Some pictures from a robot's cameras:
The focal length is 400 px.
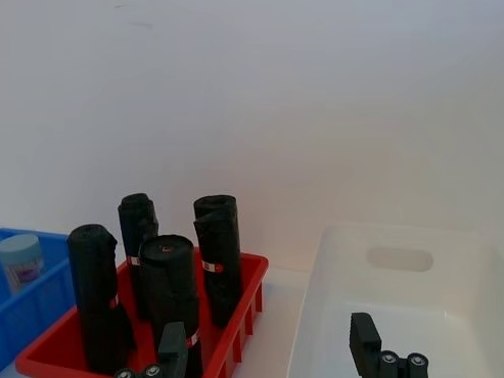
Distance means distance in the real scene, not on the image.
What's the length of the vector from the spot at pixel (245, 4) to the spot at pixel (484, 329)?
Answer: 47.4 cm
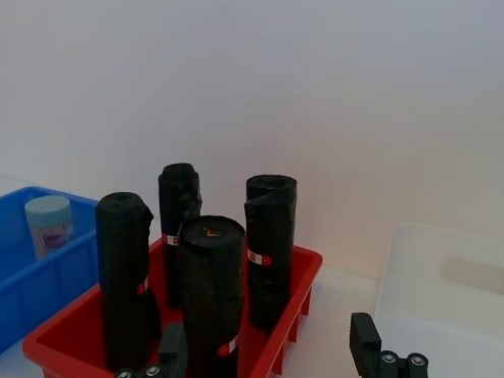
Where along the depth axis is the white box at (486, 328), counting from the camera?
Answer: 41.0 cm
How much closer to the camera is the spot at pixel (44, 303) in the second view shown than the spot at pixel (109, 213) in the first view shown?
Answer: 27.5 cm
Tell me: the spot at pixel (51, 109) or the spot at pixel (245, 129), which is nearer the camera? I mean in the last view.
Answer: the spot at pixel (245, 129)
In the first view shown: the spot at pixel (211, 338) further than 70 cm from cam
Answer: no
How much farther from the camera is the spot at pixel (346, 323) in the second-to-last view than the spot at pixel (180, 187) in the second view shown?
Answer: 9.8 cm
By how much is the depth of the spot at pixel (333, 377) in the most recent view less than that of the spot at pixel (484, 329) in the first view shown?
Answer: 6.1 cm
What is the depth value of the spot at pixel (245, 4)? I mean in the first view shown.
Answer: 51.3 cm
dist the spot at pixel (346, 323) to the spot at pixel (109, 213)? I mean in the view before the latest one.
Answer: 42.4 cm
